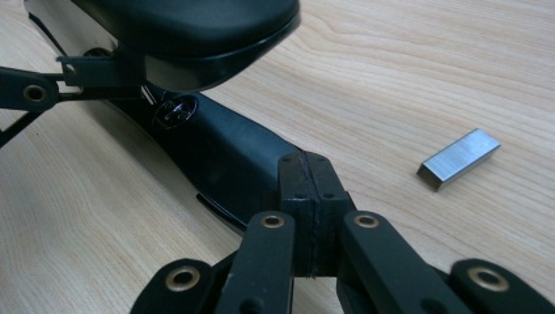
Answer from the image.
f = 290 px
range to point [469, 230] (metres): 0.119
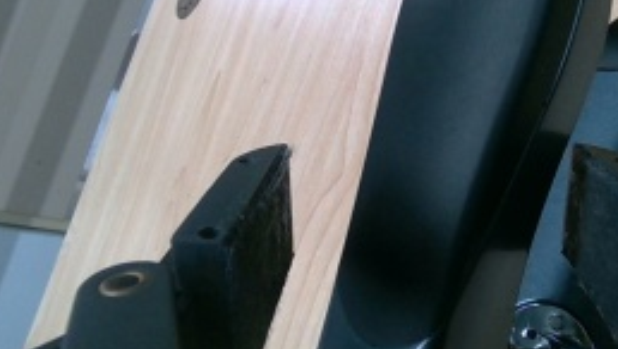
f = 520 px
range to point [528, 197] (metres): 0.084
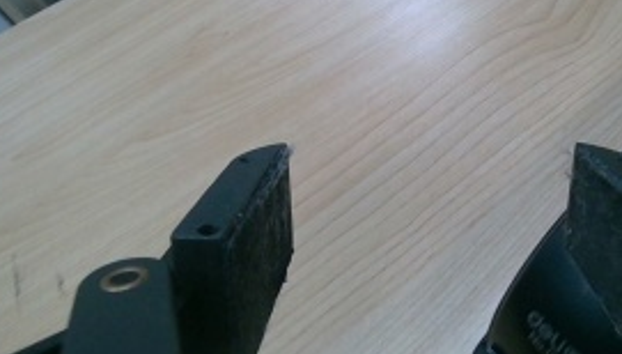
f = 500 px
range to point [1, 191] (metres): 0.323
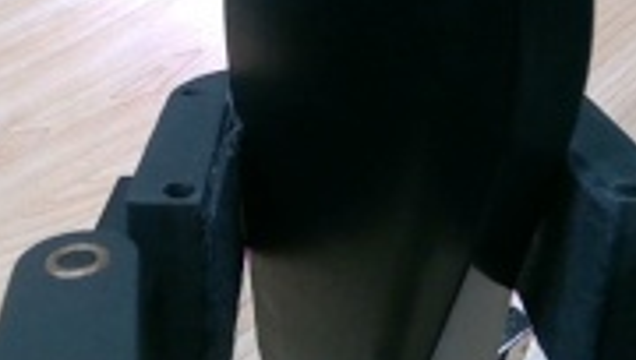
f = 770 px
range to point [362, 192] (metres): 0.082
